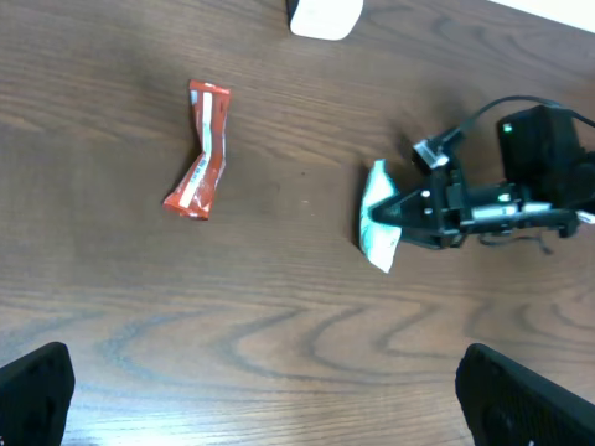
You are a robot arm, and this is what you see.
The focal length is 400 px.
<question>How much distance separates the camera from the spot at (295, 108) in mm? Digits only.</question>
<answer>523</answer>
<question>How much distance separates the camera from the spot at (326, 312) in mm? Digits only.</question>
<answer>475</answer>
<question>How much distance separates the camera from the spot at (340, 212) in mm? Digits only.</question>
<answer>514</answer>
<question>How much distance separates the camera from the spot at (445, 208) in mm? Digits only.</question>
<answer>441</answer>
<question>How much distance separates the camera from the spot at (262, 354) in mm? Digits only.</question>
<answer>434</answer>
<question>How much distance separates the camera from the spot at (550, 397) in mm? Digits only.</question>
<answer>71</answer>
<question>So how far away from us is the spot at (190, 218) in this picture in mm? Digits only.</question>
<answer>436</answer>
